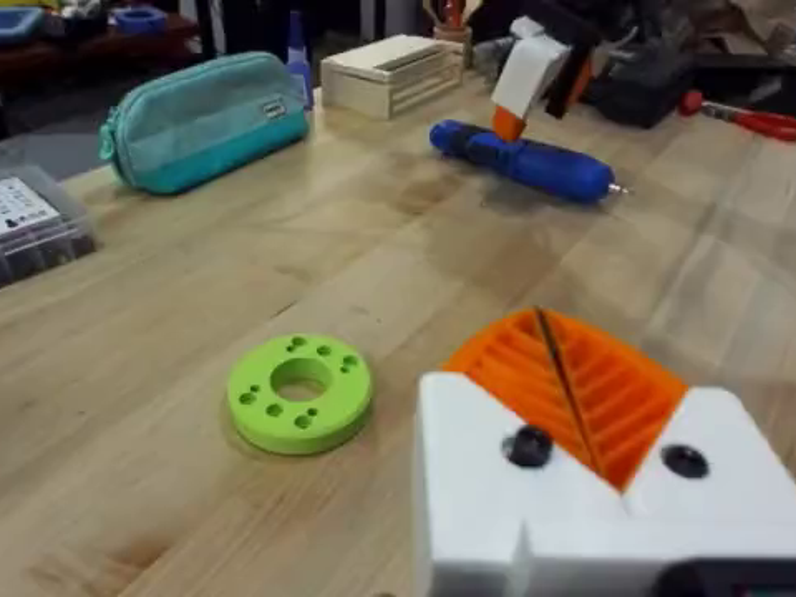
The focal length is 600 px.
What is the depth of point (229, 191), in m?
0.61
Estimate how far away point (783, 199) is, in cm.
63.9
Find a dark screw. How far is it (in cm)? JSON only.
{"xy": [685, 461], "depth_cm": 13.6}
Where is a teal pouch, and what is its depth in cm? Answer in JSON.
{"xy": [214, 115], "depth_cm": 62.2}
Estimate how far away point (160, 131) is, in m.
0.58
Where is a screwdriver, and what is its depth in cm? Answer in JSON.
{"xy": [546, 166], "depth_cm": 60.6}
